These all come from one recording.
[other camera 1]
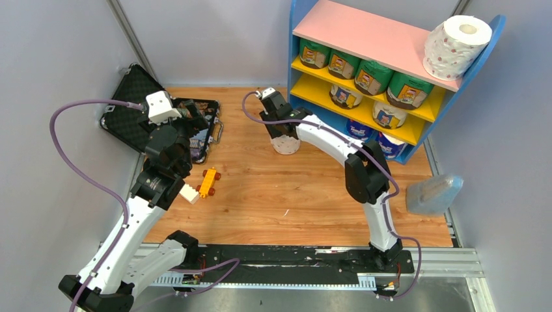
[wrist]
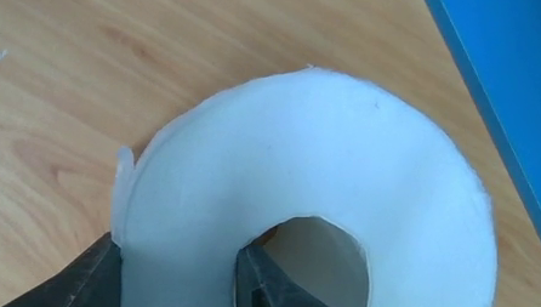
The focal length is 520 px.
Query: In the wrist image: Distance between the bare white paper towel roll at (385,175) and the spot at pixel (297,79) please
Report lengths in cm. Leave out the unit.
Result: 3.4
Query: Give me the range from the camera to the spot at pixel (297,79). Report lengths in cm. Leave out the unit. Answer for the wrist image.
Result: 13.6
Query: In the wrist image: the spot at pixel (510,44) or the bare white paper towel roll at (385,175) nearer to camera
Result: bare white paper towel roll at (385,175)
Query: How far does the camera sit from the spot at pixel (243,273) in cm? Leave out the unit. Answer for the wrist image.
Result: 12.0
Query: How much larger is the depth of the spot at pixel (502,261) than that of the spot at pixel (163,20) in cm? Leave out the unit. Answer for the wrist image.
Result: 5.6
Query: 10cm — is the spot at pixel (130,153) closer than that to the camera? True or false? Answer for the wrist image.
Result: False
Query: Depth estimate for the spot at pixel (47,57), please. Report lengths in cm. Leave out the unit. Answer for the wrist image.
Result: 22.6
